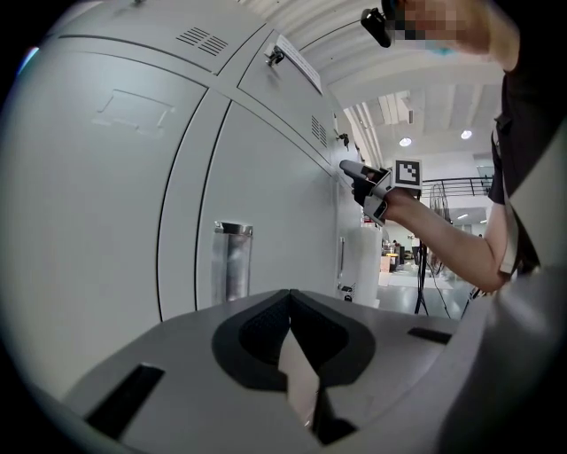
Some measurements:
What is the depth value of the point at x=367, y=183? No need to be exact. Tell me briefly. It's about 12 inches away.
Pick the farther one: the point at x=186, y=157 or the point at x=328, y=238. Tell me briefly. The farther one is the point at x=328, y=238.
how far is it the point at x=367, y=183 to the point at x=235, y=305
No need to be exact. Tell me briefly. That's roughly 14 inches.
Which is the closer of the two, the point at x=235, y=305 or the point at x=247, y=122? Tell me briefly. the point at x=235, y=305
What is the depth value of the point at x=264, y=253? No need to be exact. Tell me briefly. 6 inches from the camera.
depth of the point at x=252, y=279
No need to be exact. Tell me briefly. Roughly 6 inches from the viewpoint.
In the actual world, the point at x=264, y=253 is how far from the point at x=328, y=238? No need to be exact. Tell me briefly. Around 7 inches.
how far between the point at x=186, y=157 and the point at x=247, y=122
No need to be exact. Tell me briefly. 4 inches or so.
